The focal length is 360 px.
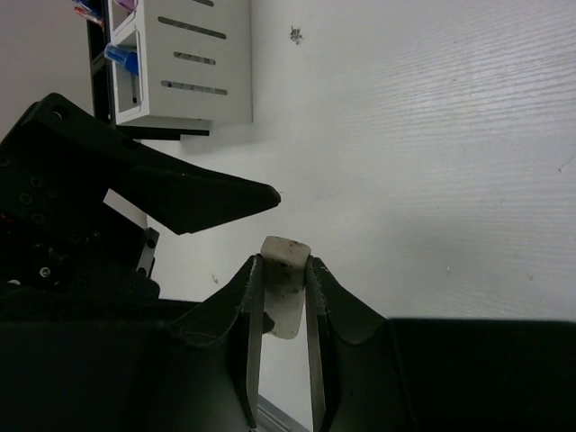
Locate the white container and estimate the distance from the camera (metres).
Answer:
(193, 63), 0.377 metres

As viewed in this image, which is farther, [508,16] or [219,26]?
[219,26]

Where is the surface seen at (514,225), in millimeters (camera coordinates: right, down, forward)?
(148, 7, 226)

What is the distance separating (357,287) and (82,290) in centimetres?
23.5

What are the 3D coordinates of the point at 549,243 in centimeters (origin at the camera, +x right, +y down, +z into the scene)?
(16.1, 1.8, 21.3)

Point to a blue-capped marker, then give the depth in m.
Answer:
(121, 58), 0.394 m

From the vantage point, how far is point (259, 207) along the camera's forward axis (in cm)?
19.2

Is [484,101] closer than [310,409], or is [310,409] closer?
[484,101]

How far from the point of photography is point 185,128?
489 millimetres

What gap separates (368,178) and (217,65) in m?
0.22

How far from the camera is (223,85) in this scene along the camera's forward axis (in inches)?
15.84

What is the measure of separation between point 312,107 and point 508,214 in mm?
203

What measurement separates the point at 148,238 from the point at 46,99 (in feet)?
0.29

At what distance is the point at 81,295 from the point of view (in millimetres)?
160

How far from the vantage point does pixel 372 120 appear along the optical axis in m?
0.30

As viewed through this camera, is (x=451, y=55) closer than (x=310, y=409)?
Yes

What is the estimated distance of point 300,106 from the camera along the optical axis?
36.8 cm

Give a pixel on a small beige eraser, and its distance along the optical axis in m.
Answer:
(284,250), 0.144 m

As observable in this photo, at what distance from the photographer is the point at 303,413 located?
16.04 inches

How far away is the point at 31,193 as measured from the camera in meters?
0.15
